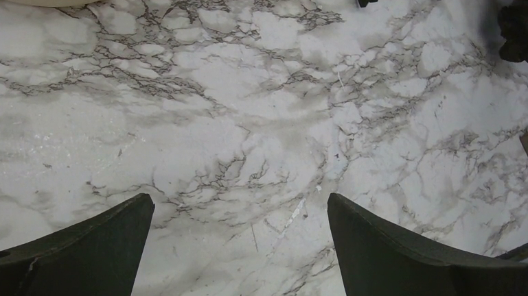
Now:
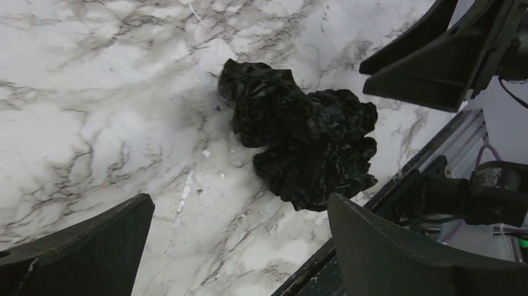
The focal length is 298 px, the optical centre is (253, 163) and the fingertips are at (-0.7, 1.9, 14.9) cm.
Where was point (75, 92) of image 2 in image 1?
[248, 116]
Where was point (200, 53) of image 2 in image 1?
[336, 110]
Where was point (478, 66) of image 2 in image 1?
out of view
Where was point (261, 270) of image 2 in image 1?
out of view
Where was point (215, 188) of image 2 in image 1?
[317, 218]
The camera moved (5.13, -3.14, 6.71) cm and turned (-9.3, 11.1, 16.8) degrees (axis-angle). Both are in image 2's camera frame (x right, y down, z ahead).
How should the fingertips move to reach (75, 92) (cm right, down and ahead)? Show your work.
In image 1: (248, 116)
Lens distortion: small
With the camera's turn undone = (248, 116) rotated by (9.3, -11.1, -16.8) degrees = (167, 76)
Shift in x = 167 - 75 = 92 px
Pixels from centre = 167 - 253 = -86 px
Depth = (focal length * move right - pixels from centre * move ahead) / shift = (298 * 5.13 - (-86) * 6.71) / 92 = (1528.74 - (-577.06)) / 92 = 2105.8 / 92 = 22.9 cm
Right of the camera ~ -13.9 cm
Down from the camera ~ -5.5 cm
From the fingertips = (right, down, depth) - fingertips = (-13.9, -5.5, 22.9) - (-0.7, 1.9, 14.9) = (-13.2, -7.4, 8.0) cm
Would the fingertips close on that exact spot? no
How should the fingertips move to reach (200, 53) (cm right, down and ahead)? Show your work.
In image 1: (336, 110)
Lens distortion: small
With the camera's turn undone = (336, 110) rotated by (9.3, -11.1, -16.8) degrees = (253, 47)
Shift in x = 253 - 200 = 53 px
Pixels from centre = 253 - 253 = 0 px
Depth = (focal length * move right - pixels from centre * move ahead) / shift = (298 * 5.13 - 0 * 6.71) / 53 = (1528.74 - 0) / 53 = 1528.74 / 53 = 28.8 cm
Right of the camera = (x - centre x) * depth / focal length = (200 - 253) * 28.8 / 298 = -5.1 cm
Down from the camera = (y - centre y) * depth / focal length = (53 - 163) * 28.8 / 298 = -10.6 cm
From the fingertips = (right, down, depth) - fingertips = (-5.1, -10.6, 28.8) - (-0.7, 1.9, 14.9) = (-4.4, -12.5, 13.9) cm
Would the fingertips close on that exact spot? no
